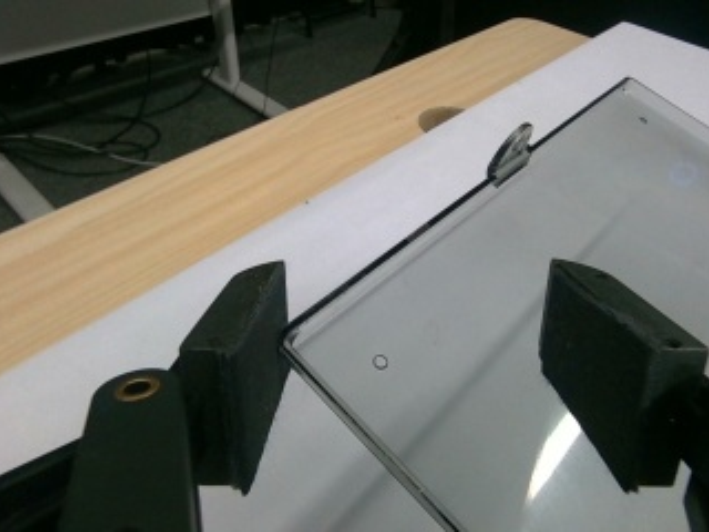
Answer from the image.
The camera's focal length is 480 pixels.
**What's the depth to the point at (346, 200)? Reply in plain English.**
Around 234 mm.

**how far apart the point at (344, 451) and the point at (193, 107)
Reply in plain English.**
Best guess: 1639 mm.

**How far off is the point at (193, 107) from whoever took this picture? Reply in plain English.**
Maybe 1593 mm.

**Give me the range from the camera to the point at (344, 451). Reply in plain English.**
Roughly 149 mm from the viewpoint.

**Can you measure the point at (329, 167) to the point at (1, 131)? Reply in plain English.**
About 1567 mm.

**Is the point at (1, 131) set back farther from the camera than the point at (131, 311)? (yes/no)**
Yes.

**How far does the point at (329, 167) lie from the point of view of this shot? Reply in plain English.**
The camera is 289 mm from the point at (329, 167).

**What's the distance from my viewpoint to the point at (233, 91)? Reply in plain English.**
Depth: 1630 mm.

